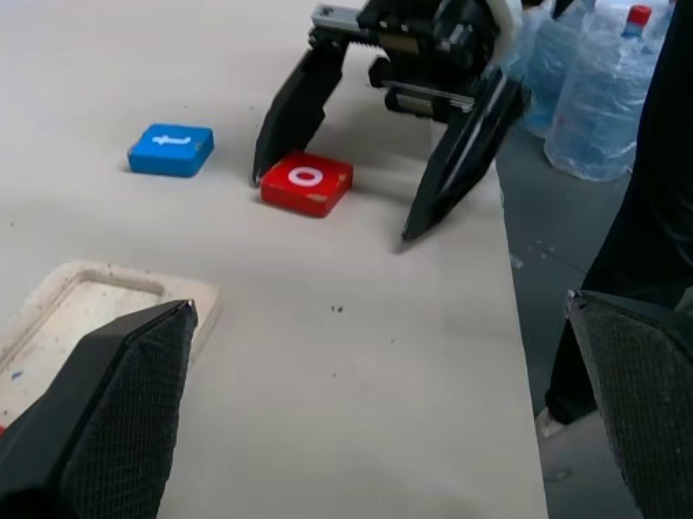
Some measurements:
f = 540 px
Does the width of the blue block at (x=166, y=148) exceed 6 cm?
=> No.
Does the width of the red block at (x=306, y=182) exceed 2 cm?
=> Yes.
Which has the larger distance to the camera, the pale wooden tray or the blue block at (x=166, y=148)?
=> I think the blue block.
Depth estimate for the red block at (x=306, y=182), please.
=> 23.0 cm, roughly.
